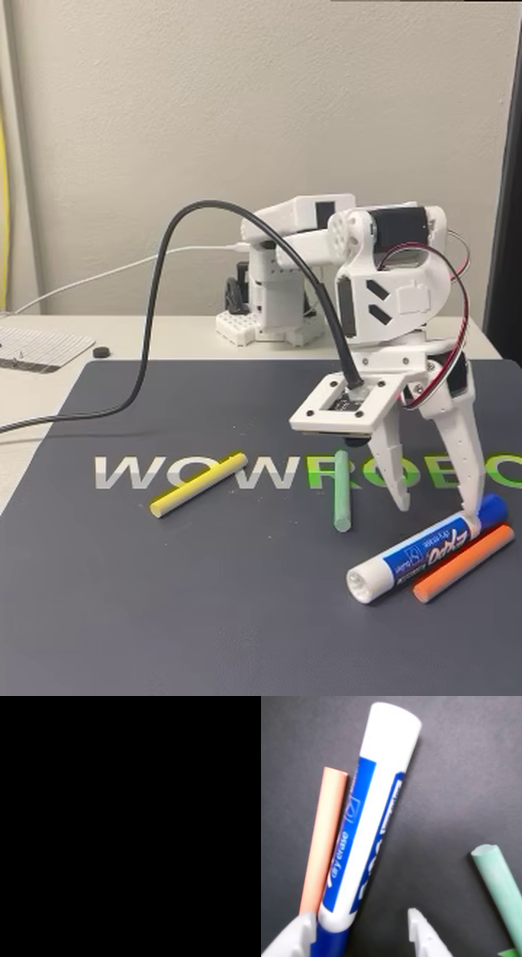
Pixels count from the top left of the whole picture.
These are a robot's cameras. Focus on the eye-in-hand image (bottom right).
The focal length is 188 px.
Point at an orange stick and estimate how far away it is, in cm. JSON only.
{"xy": [324, 843], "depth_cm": 8.9}
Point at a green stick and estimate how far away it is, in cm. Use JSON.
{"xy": [503, 894], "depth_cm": 7.0}
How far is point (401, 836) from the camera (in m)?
0.08
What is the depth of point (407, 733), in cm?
6.0
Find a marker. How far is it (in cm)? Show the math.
Position in the image: (370, 832)
Edges: (341, 827), (382, 838)
Span in the image = sqrt((382 - 341)^2 + (838 - 827)^2) = 42 px
Actual span: about 1.6 cm
Depth = focal length * actual span / span in the image = 188 * 1.6 / 42 = 7.2 cm
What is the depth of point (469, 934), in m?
0.09
